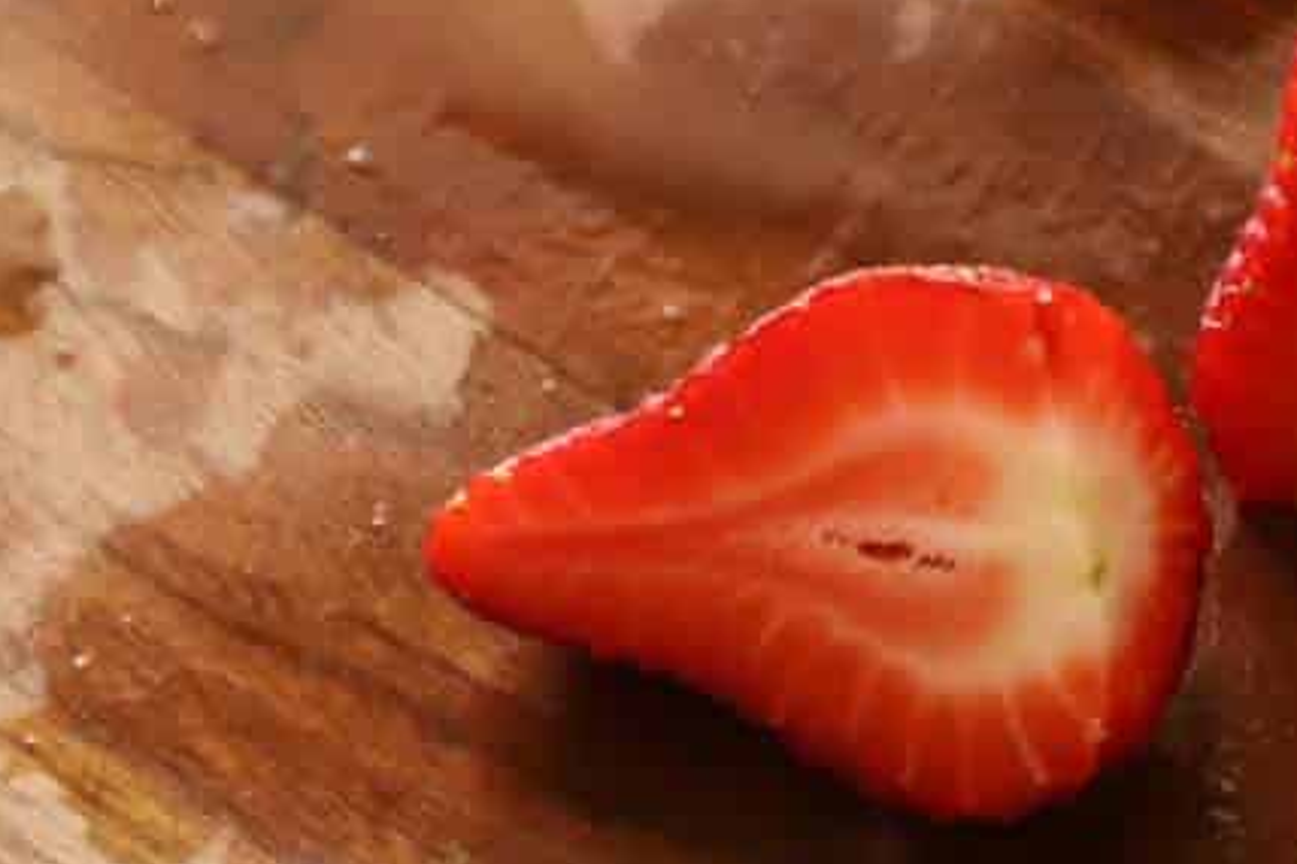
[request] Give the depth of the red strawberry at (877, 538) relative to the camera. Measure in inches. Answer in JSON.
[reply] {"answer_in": 18.9}
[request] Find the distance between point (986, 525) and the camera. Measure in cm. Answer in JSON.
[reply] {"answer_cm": 47.9}
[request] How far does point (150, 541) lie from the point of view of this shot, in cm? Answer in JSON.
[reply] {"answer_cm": 49.6}
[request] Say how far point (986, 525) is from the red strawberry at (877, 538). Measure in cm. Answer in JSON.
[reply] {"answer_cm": 0.6}
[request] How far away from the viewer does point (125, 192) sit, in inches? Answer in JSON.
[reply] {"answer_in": 20.1}
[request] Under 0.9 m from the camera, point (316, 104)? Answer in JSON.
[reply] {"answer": true}
